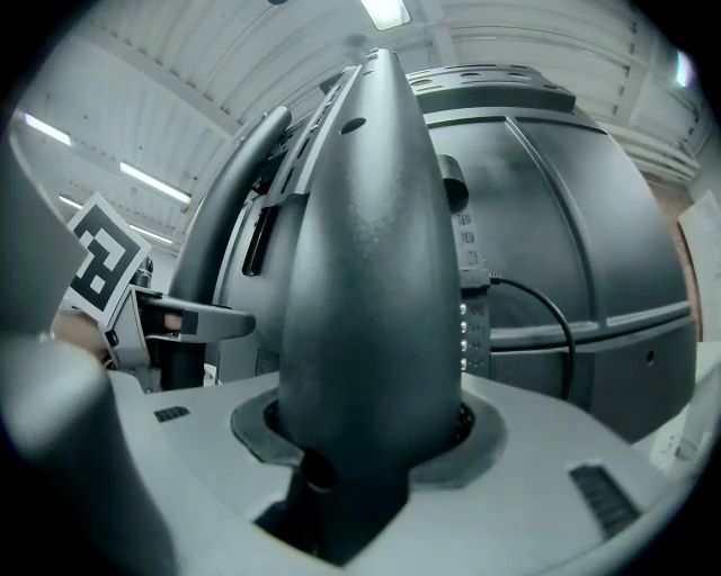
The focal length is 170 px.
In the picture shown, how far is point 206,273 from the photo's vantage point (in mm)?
130

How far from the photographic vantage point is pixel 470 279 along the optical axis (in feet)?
0.422

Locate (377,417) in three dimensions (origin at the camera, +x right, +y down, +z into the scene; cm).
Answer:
(0.4, 4.5, 4.8)

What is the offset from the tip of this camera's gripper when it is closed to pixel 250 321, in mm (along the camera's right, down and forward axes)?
(-98, -18, 32)

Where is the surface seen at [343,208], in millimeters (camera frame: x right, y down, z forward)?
(-10, -33, 71)

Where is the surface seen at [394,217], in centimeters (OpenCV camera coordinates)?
(1.2, -2.7, 6.6)

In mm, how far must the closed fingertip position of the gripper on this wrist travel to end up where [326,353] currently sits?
58

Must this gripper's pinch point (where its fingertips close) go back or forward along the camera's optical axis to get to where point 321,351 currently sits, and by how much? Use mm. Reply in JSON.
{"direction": "back", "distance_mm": 49}

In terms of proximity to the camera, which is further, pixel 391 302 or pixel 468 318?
pixel 468 318

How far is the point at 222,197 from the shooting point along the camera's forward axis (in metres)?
0.143

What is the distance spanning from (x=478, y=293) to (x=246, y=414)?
0.169m

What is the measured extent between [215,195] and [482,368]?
1.021 feet

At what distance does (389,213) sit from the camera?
66mm

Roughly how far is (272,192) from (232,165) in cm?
8.1

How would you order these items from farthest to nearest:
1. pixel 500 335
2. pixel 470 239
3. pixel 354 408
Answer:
1. pixel 470 239
2. pixel 500 335
3. pixel 354 408

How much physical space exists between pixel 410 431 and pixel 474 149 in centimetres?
29.8

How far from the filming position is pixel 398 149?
0.250ft

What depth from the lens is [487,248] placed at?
138mm

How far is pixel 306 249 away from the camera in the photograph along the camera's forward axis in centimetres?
7.5

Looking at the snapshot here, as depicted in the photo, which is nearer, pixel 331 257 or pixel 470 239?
pixel 331 257

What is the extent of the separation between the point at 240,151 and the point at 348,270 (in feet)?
0.821

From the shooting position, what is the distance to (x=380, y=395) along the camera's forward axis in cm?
4.9

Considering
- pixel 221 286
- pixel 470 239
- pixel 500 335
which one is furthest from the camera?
pixel 221 286

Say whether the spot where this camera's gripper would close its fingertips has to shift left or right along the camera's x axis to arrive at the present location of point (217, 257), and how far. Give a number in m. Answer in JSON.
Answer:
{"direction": "left", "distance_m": 0.142}

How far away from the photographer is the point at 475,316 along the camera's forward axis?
0.406ft

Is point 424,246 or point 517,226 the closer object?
point 424,246

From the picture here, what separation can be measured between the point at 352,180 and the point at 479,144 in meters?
0.239
